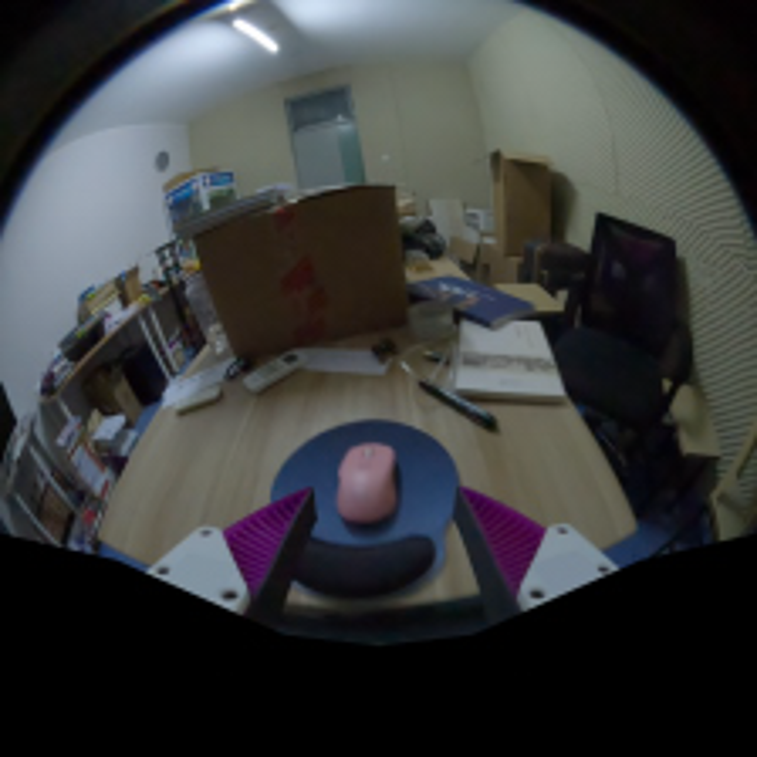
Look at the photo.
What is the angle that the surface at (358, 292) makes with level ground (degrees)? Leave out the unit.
89
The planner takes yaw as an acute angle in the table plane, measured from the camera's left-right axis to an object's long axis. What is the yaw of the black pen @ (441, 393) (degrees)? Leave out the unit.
51
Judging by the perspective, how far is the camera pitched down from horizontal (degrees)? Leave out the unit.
36
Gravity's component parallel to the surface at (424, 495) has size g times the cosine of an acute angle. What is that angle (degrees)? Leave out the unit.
90
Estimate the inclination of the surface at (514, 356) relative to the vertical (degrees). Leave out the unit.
89
